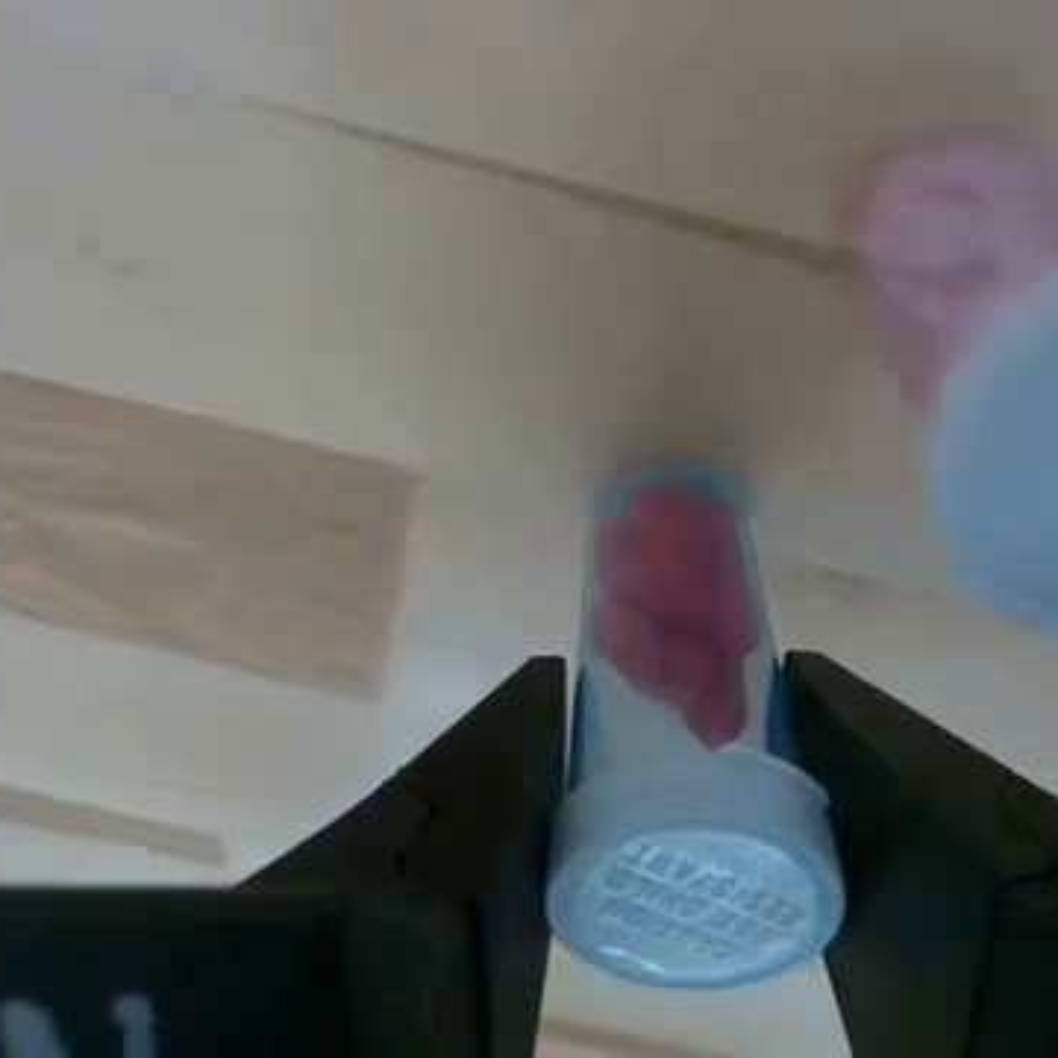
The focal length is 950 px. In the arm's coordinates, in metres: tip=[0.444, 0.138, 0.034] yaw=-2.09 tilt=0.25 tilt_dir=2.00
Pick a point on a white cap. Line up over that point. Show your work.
White cap: at (692, 871)
Where the gripper would land: (666, 697)
Offset right in the picture ≈ 0.004 m
Offset up in the picture ≈ 0.008 m (as if seen from straight overhead; perspective puts the point's pixel below the landing spot)
Picture right, in the arm's axes = (cos(yaw), sin(yaw)) = (cos(-2.09), sin(-2.09)) = (-0.496, -0.868)
Picture up, in the arm's axes = (-sin(yaw), cos(yaw)) = (0.868, -0.496)
Move = offset right × picture right + offset up × picture up = 0.004 × (-0.496, -0.868) + 0.008 × (0.868, -0.496) = (0.005, -0.007) m
Target = tip + move = (0.444, 0.138) + (0.005, -0.007) = (0.449, 0.131) m
Distance to move = √(0.005² + (-0.007)²) = 0.009 m
Lined up to begin with (within 0.02 m)? 0.009 < 0.02, so yes
